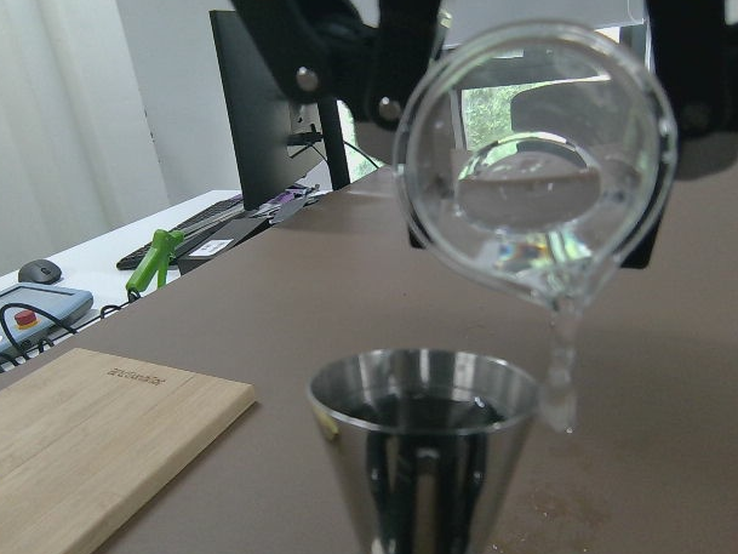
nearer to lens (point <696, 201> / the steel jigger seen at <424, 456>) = The steel jigger seen at <424, 456>.
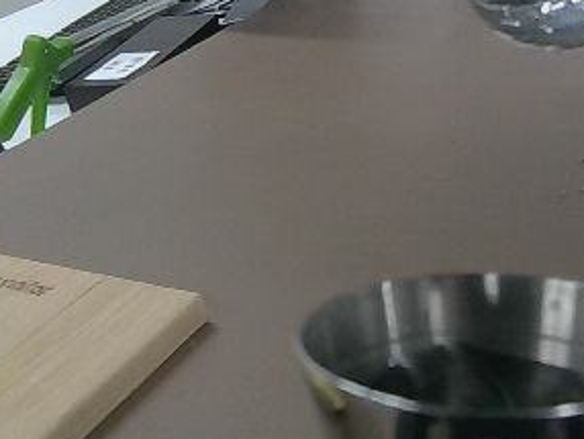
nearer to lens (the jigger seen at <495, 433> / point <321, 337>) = The jigger seen at <495, 433>.
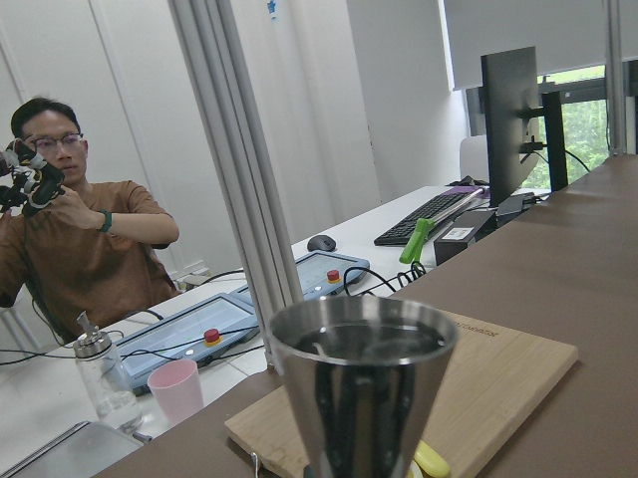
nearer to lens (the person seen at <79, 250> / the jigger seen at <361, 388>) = The jigger.
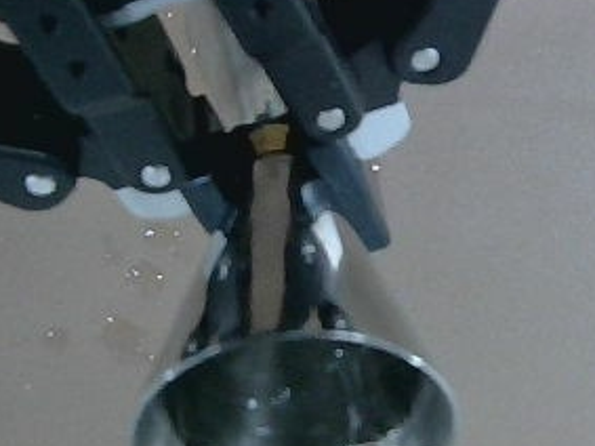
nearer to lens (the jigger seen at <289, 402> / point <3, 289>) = The jigger seen at <289, 402>.
